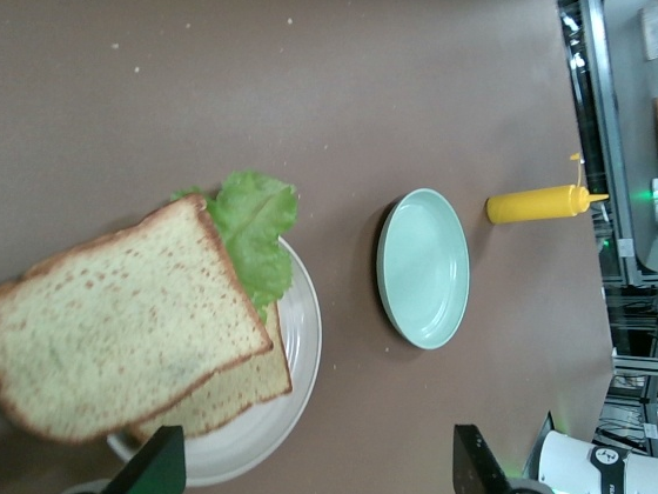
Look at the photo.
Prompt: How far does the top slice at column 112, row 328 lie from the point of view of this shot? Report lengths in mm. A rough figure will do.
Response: 274 mm.

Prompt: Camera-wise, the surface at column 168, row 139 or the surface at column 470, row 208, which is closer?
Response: The surface at column 168, row 139.

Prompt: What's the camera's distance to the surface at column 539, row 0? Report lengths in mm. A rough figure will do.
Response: 1065 mm.

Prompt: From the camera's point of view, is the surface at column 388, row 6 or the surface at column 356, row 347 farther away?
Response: The surface at column 388, row 6.

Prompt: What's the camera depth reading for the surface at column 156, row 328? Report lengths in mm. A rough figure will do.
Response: 286 mm.

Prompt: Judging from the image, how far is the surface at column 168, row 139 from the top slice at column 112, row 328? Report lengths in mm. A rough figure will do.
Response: 153 mm.

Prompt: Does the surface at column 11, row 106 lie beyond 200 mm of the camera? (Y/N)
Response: Y.

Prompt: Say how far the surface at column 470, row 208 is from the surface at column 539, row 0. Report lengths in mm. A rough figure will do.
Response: 687 mm.

